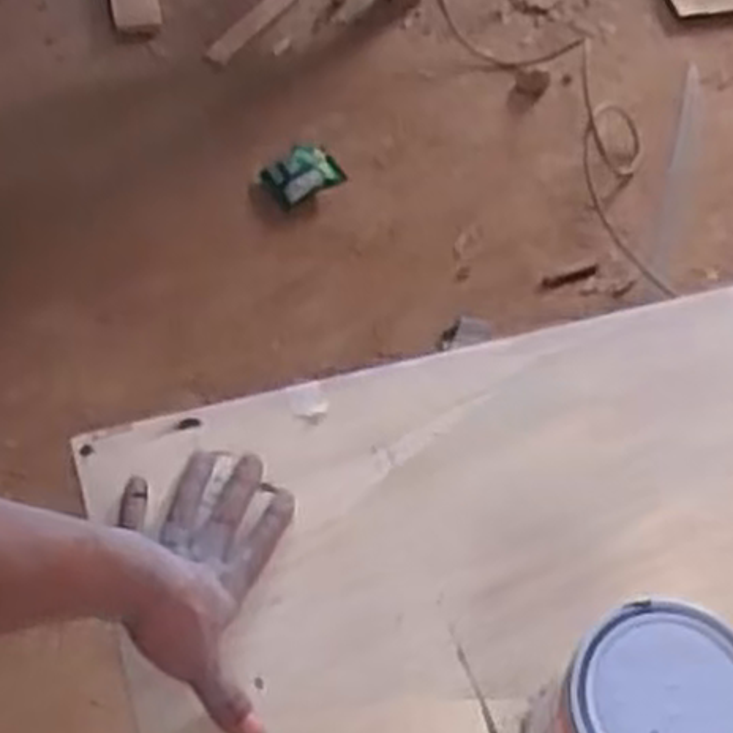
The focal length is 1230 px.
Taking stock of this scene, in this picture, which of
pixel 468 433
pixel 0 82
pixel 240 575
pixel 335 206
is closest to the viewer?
pixel 240 575

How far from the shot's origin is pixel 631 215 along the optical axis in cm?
198.7

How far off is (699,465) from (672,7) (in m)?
1.581

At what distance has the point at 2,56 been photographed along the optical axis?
6.960 ft

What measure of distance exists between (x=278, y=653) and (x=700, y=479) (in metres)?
0.309

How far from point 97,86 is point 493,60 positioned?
68.0 cm

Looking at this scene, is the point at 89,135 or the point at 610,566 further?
the point at 89,135

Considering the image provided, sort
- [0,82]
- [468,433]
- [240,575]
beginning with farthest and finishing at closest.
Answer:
[0,82] > [468,433] > [240,575]

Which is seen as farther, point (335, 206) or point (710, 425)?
point (335, 206)

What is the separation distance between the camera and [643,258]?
6.506 ft

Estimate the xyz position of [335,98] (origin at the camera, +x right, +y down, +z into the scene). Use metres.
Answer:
(-0.050, -0.438, 1.995)

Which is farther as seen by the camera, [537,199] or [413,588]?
[537,199]

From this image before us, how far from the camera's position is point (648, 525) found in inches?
32.30

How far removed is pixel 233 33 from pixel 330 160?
32.5cm

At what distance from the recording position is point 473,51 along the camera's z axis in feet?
6.986

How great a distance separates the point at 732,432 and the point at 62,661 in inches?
37.22

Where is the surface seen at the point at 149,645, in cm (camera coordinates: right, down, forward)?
(-11.8, 15.1, 68.0)

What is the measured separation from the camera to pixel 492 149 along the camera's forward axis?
2064 millimetres

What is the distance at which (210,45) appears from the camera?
206.4 centimetres

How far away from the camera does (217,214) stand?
194.0 centimetres

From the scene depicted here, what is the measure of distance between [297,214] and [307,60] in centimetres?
33.6

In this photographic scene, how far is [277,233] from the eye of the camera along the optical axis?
1.914 meters

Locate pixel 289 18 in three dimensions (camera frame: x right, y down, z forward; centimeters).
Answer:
(-13.4, -60.8, 212.3)
